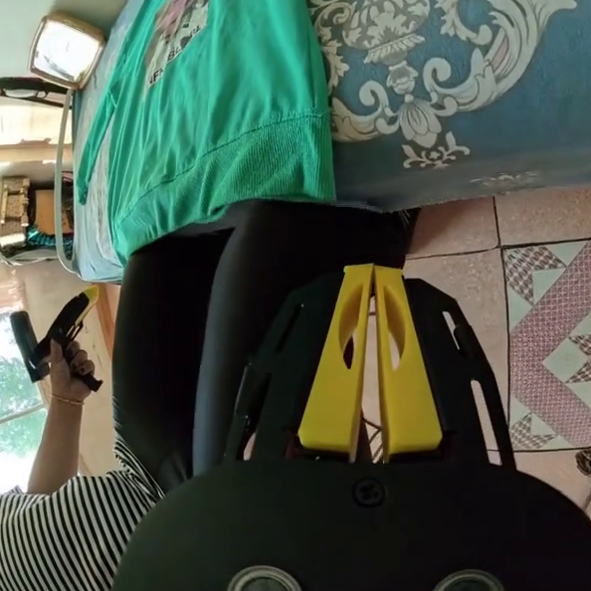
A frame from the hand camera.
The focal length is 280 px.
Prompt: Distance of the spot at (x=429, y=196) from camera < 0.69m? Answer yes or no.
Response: Yes

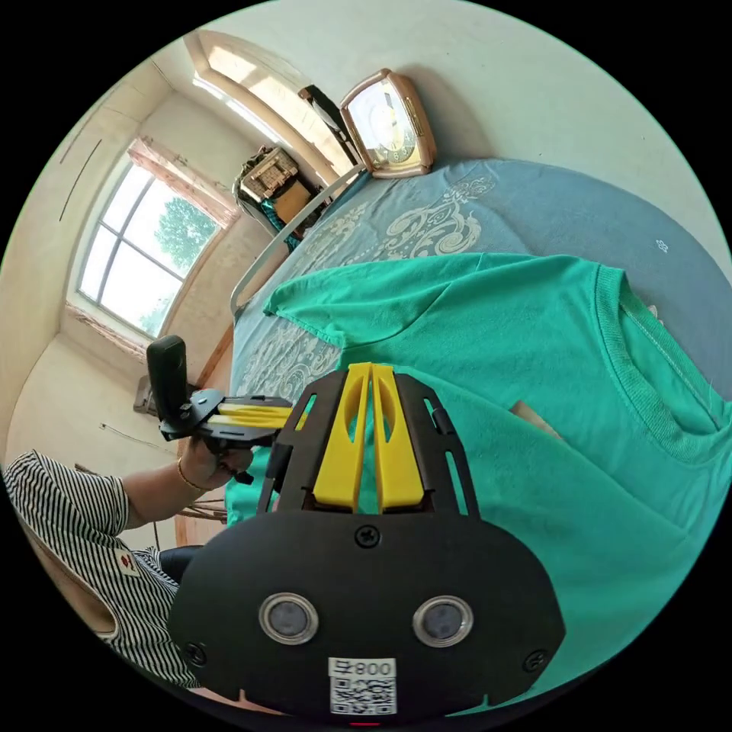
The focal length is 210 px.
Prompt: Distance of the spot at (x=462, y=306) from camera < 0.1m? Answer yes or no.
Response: No

